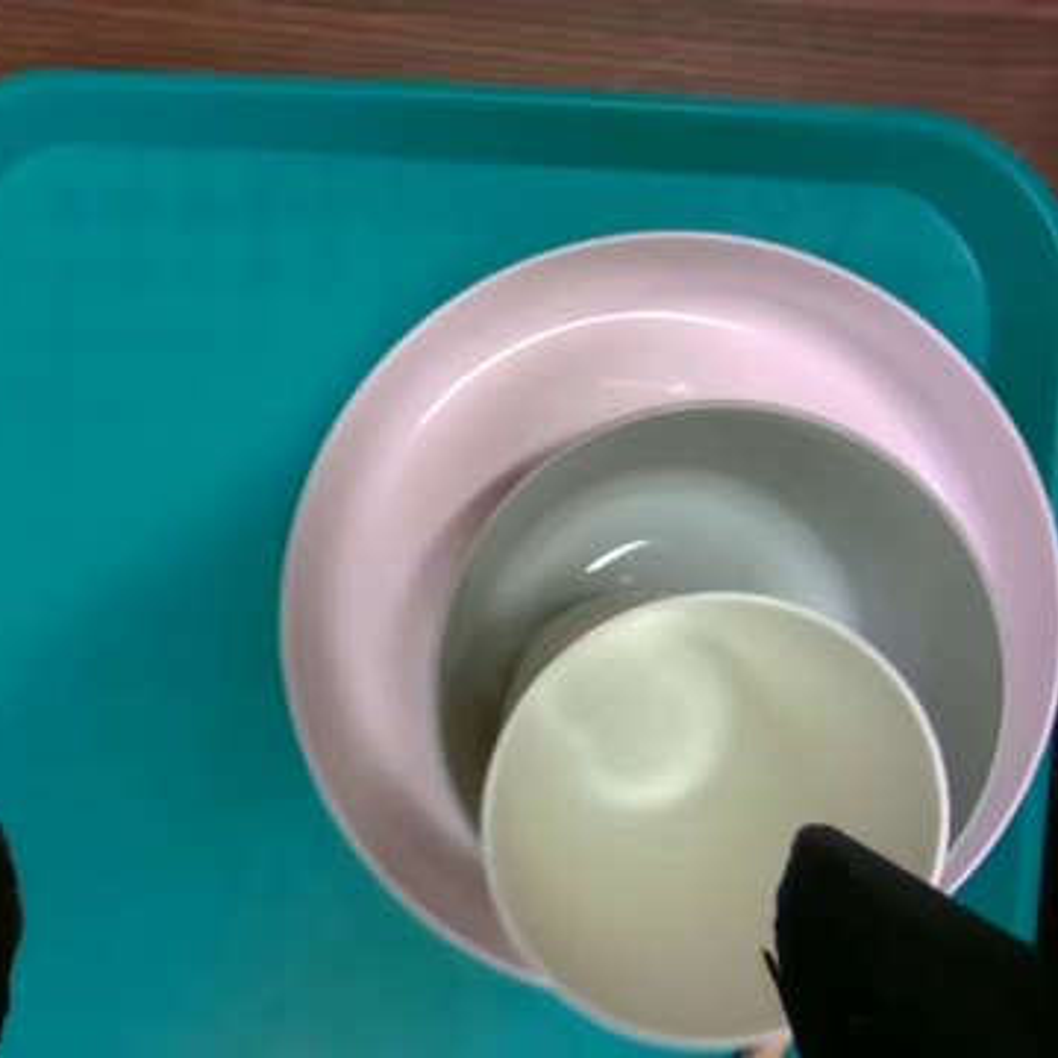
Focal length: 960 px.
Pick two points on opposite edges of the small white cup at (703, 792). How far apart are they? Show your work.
Actual size ≈ 7.6 cm
Endpoints: (534, 962), (858, 638)
Apparent size = √((858 − 534)² + (962 − 638)²) = 458 px
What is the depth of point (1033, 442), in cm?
22.9
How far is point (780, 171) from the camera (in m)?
0.241
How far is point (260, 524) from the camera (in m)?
0.252
